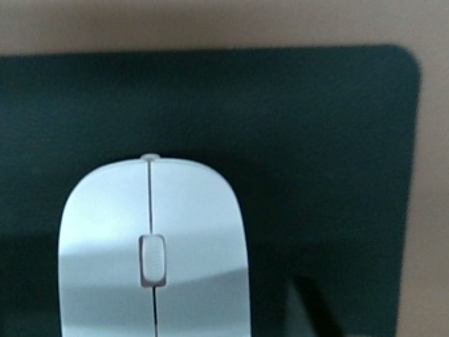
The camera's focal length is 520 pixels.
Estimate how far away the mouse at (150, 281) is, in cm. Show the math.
Actual size ≈ 5.7 cm
Endpoints: (58, 281), (248, 281)
Size in the image = 248 − 58 = 190 px
Distance = focal length × actual size ÷ size in the image = 520 × 5.7 ÷ 190 = 15.6 cm
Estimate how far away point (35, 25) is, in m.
0.153
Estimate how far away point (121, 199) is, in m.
0.157
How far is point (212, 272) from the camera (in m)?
0.155
